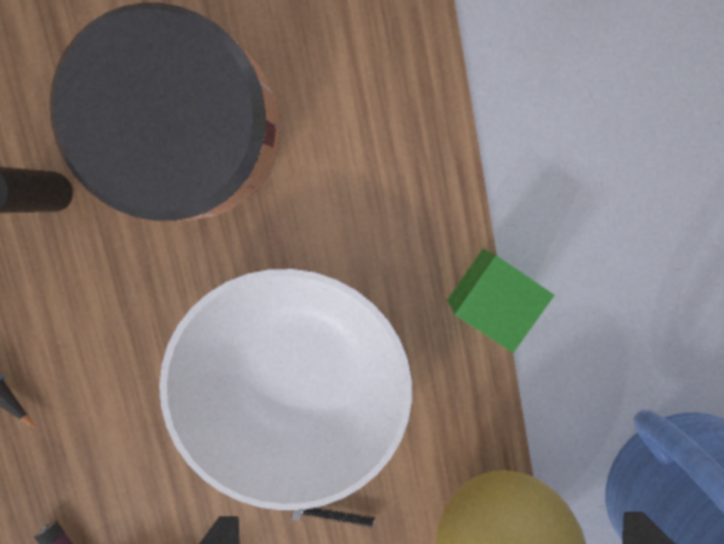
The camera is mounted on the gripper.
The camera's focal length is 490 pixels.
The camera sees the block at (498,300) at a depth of 20.4 centimetres.
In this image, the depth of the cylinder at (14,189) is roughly 20.4 centimetres.
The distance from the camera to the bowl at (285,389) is 24.3 centimetres.
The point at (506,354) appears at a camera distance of 23.8 centimetres.
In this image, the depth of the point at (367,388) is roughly 23.7 centimetres.
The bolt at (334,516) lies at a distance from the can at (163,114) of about 20.0 centimetres.
